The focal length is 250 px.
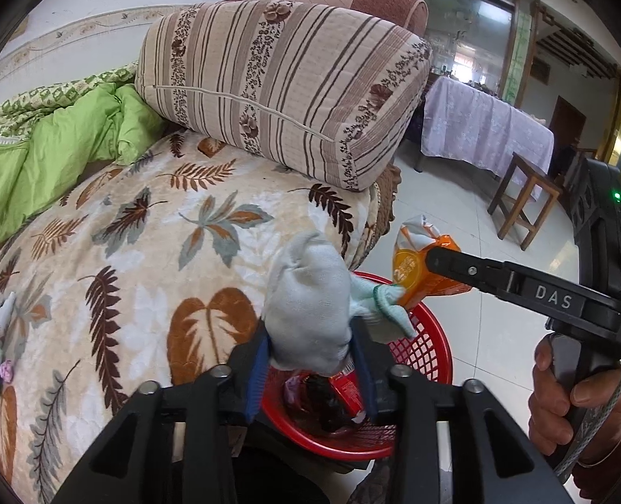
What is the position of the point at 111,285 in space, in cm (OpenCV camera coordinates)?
(-25.7, 4.1, 24.5)

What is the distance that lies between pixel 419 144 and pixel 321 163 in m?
1.586

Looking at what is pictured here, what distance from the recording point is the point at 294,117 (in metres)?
0.390

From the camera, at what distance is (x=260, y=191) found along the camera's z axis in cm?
42.2

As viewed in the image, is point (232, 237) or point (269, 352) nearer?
point (269, 352)

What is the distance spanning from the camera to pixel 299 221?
1.229 feet

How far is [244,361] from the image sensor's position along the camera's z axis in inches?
3.28

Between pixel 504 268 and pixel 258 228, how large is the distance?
1.012 ft

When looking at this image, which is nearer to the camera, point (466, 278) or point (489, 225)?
point (466, 278)

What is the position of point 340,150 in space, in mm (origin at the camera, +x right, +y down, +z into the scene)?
(47, -161, 370)

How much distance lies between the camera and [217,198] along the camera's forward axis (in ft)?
1.320

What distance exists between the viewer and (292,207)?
15.58 inches

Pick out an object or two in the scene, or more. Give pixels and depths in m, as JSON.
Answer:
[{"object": "pale cloth", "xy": [308, 296], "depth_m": 0.093}]

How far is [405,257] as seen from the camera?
17.5 cm

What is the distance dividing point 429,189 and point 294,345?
5.370 ft

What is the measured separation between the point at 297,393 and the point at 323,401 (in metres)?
0.038

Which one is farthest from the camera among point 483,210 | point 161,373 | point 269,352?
point 483,210

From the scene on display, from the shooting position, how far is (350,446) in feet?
0.550
